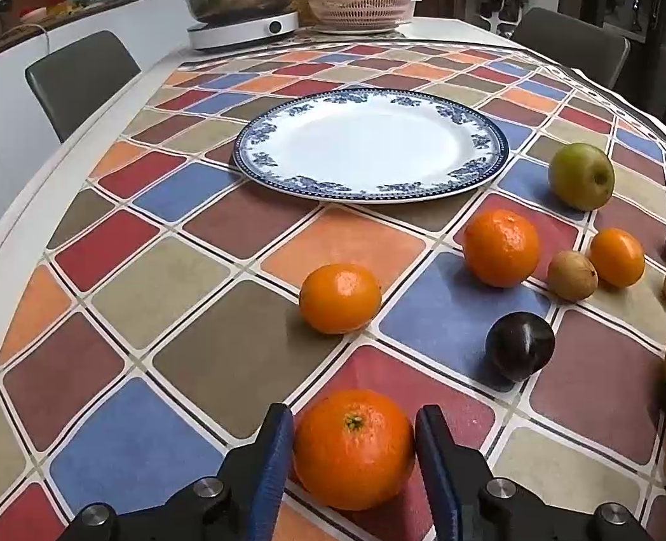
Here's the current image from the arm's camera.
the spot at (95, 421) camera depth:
5.8 in
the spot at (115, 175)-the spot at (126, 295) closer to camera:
the spot at (126, 295)
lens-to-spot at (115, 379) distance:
6.4 in
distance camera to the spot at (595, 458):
4.6 in
